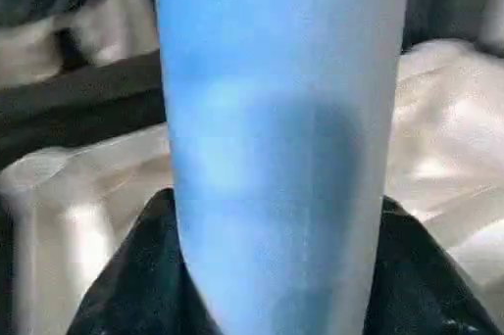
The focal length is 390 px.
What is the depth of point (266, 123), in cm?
6.1
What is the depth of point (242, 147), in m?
0.063
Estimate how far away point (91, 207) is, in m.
0.292
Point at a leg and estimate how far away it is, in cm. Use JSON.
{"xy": [277, 128], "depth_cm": 6.1}
